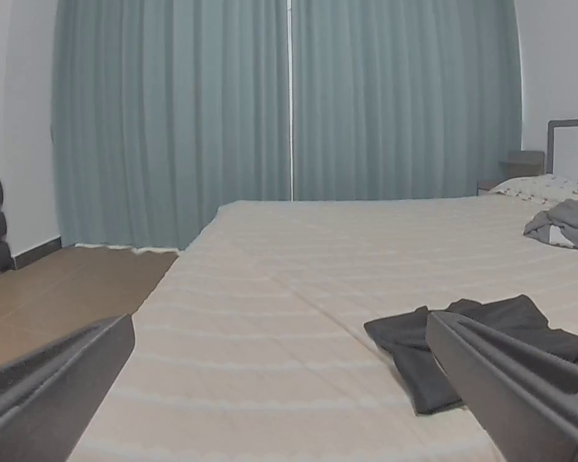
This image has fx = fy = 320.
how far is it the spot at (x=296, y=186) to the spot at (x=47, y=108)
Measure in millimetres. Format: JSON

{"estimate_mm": 1781}

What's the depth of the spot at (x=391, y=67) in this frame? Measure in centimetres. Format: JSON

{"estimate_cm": 177.2}

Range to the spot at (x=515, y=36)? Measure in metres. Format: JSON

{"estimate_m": 1.729}

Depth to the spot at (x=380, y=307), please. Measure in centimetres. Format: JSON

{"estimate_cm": 59.9}

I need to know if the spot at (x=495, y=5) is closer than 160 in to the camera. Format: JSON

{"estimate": true}

